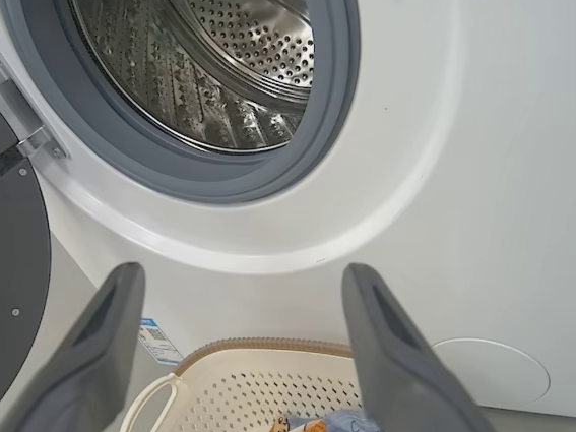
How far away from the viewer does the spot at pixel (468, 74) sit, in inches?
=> 11.2
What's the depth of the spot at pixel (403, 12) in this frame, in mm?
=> 287
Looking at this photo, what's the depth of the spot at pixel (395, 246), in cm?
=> 38.5
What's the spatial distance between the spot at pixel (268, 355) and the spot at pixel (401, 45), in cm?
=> 32.1
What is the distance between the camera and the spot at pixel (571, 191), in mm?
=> 310
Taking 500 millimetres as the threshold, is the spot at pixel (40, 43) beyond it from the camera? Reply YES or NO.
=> NO
